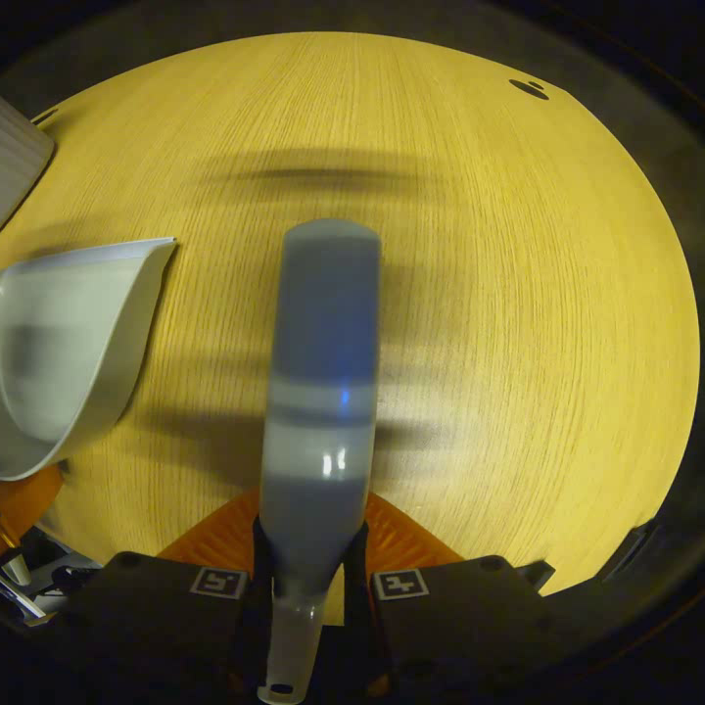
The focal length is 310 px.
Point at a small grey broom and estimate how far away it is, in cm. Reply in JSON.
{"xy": [321, 373], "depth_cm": 9.3}
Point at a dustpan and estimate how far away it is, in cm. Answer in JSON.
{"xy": [55, 353], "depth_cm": 16.8}
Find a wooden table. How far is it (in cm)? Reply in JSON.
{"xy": [541, 324], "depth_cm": 13.8}
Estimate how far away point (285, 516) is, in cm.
9.4
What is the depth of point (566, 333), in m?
0.136
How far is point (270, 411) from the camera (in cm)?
10.0
